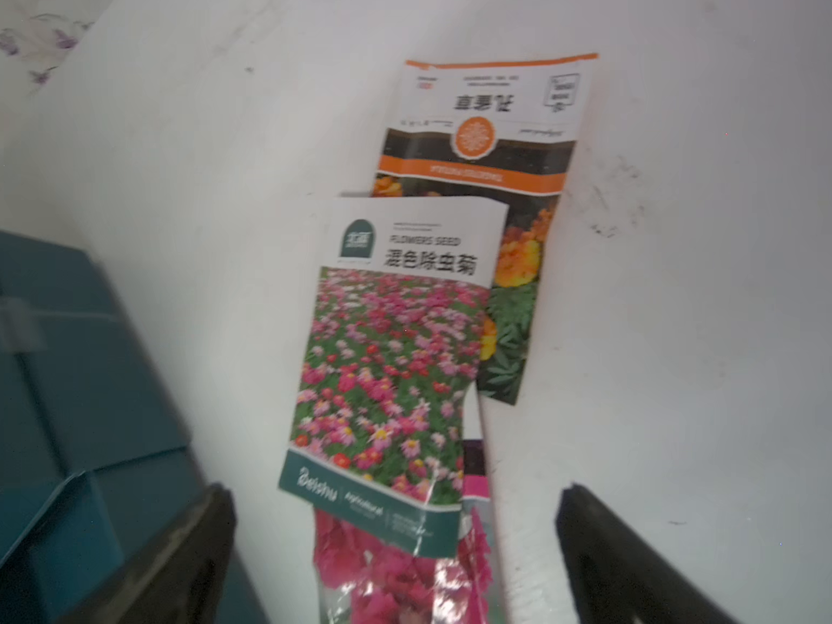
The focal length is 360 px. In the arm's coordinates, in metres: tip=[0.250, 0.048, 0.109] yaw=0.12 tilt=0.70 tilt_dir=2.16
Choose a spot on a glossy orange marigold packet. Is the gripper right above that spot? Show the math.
Glossy orange marigold packet: pixel (511, 143)
Where the gripper would land: (455, 432)
Offset right in the image ≈ 0.034 m
Offset up in the image ≈ 0.146 m
Image right, in the arm's axes = (cos(yaw), sin(yaw)) = (cos(0.12), sin(0.12)) = (0.993, 0.120)
Image up, in the arm's axes = (-sin(yaw), cos(yaw)) = (-0.120, 0.993)
Move = offset right × image right + offset up × image up = 0.034 × (0.993, 0.120) + 0.146 × (-0.120, 0.993) = (0.016, 0.149) m
New position = tip + move = (0.250, 0.048) + (0.016, 0.149) = (0.266, 0.197) m
Length of the move = √(0.016² + 0.149²) = 0.150 m
Lined up (within 0.02 m)? 0.150 ≥ 0.02, so no
